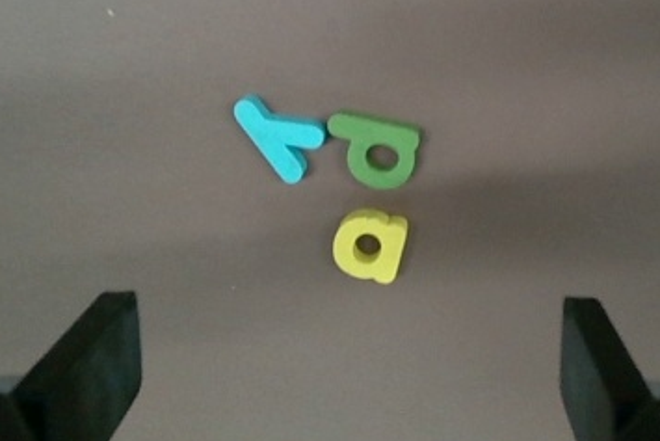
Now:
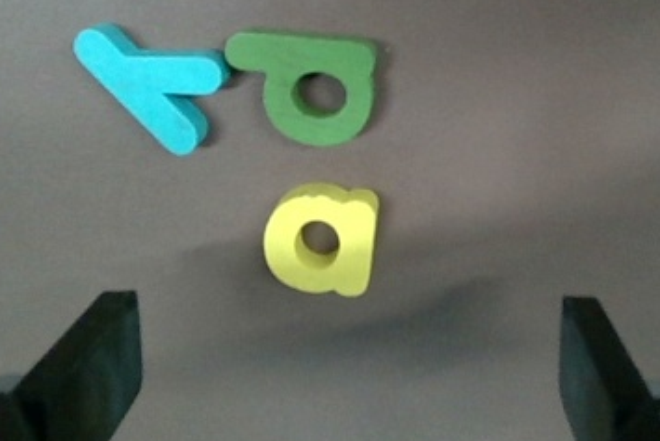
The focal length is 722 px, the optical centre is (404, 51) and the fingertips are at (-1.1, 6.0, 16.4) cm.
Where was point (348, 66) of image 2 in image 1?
[402, 142]
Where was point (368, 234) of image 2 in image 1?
[399, 245]
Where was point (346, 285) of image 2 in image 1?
[381, 275]
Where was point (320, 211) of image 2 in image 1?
[371, 227]
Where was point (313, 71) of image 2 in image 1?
[379, 143]
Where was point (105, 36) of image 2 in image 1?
[253, 105]
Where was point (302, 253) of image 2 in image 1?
[356, 253]
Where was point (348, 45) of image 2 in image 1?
[404, 130]
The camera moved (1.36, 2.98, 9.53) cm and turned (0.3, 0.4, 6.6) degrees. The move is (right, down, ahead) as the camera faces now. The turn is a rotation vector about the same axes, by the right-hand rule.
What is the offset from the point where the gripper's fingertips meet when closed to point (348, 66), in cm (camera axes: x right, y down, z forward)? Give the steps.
In image 1: (402, 142)
Lens distortion: small
Without the rotation = (402, 142) rotated by (-0.3, -0.4, -6.6) degrees = (408, 146)
Parallax in y = 146 - 66 = 80 px
Pixels from centre = 146 - 51 = 95 px
Depth = (focal length · move down - pixels from centre · move ahead) / parallax = (722 · 2.98 - 95 · 9.53) / 80 = (2151.56 - 905.35) / 80 = 1246.21 / 80 = 15.6 cm
Right of the camera = (x - centre x) · depth / focal length = (348 - 404) · 15.6 / 722 = -1.2 cm
Down from the camera = (y - centre y) · depth / focal length = (66 - 51) · 15.6 / 722 = 0.3 cm
Offset = (right, down, depth) - fingertips = (-1.2, 0.3, 15.6) - (-1.1, 6.0, 16.4) = (-0.1, -5.7, -0.8) cm
Between the fingers? no
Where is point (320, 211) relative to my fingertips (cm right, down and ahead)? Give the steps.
In image 1: (371, 227)
Lens distortion: small
Without the rotation = (371, 227) rotated by (-0.3, -0.4, -6.6) degrees = (387, 234)
Parallax in x = 387 - 320 = 67 px
Pixels from centre = 387 - 404 = -17 px
Depth = (focal length · move right - pixels from centre · move ahead) / parallax = (722 · 1.36 - (-17) · 9.53) / 67 = (981.92 - (-162.01)) / 67 = 1143.93 / 67 = 17.1 cm
Right of the camera = (x - centre x) · depth / focal length = (320 - 404) · 17.1 / 722 = -2.0 cm
Down from the camera = (y - centre y) · depth / focal length = (211 - 51) · 17.1 / 722 = 3.8 cm
Offset = (right, down, depth) - fingertips = (-2.0, 3.8, 17.1) - (-1.1, 6.0, 16.4) = (-0.9, -2.2, 0.7) cm
Between the fingers? no
